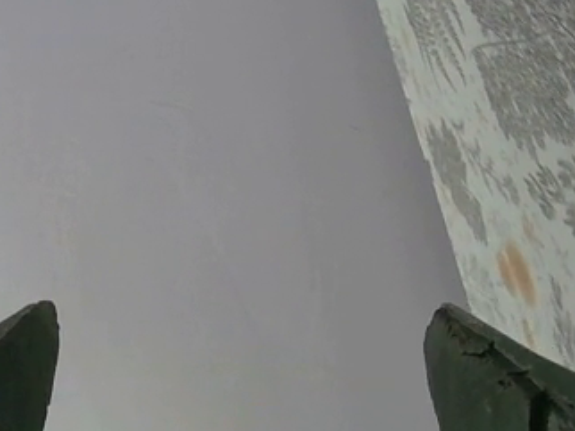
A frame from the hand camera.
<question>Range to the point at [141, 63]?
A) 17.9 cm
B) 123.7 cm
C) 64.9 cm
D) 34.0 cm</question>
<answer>C</answer>
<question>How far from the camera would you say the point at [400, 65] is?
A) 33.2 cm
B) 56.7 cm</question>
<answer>B</answer>
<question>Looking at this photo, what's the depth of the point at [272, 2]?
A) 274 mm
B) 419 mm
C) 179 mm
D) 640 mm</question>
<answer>D</answer>
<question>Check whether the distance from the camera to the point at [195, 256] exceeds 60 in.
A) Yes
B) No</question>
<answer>B</answer>
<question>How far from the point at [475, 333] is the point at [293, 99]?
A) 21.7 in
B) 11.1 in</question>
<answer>A</answer>
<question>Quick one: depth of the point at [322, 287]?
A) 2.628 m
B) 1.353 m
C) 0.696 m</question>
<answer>C</answer>
